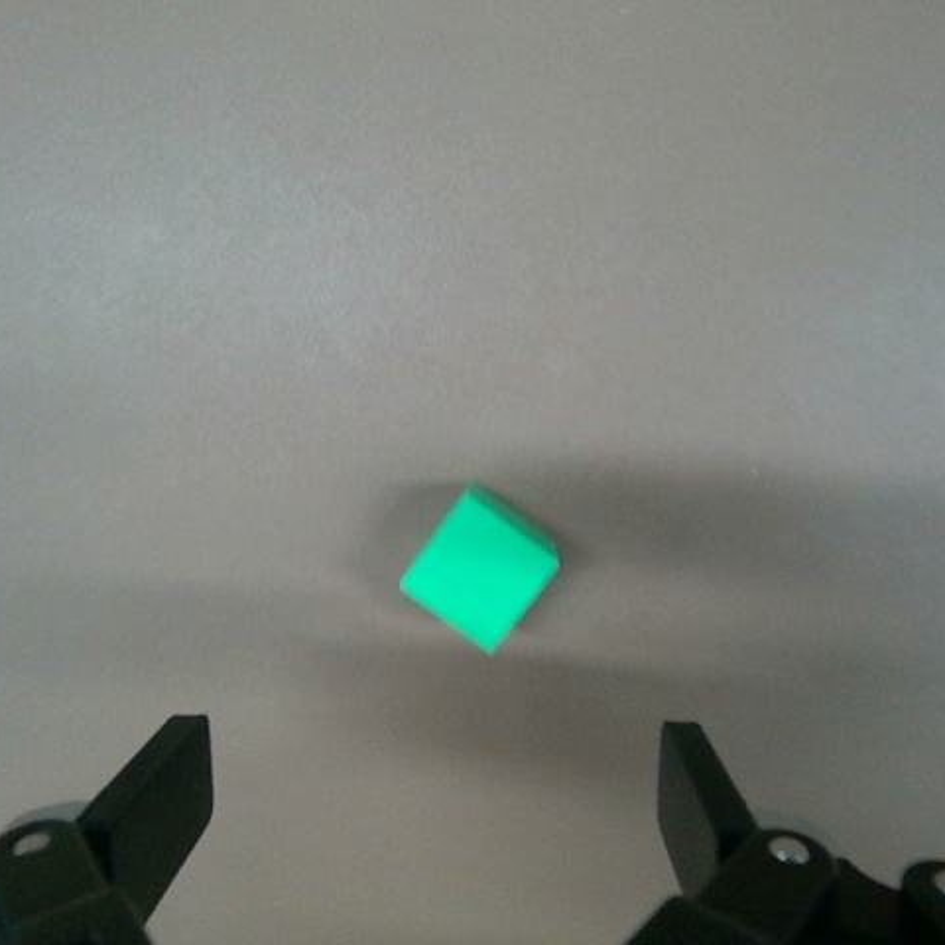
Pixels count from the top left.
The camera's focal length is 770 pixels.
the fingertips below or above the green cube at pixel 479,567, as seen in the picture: below
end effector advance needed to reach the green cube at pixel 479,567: 6.7 centimetres
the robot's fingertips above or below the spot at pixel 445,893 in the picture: above
